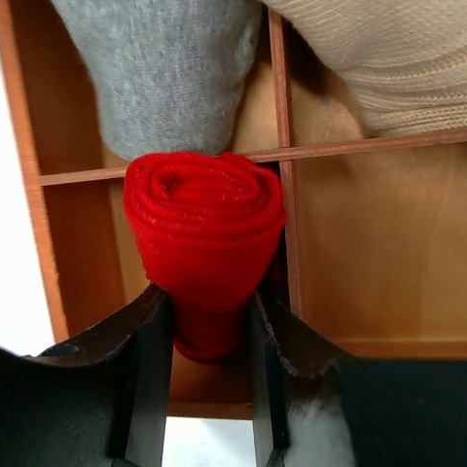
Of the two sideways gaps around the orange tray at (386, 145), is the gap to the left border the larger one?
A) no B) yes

B) yes

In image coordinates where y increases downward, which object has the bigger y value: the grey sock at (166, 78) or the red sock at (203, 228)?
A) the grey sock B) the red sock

B) the red sock

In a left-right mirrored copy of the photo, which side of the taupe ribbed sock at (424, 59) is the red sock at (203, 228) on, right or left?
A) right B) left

A) right

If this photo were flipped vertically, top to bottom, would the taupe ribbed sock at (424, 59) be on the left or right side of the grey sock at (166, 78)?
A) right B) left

A) right

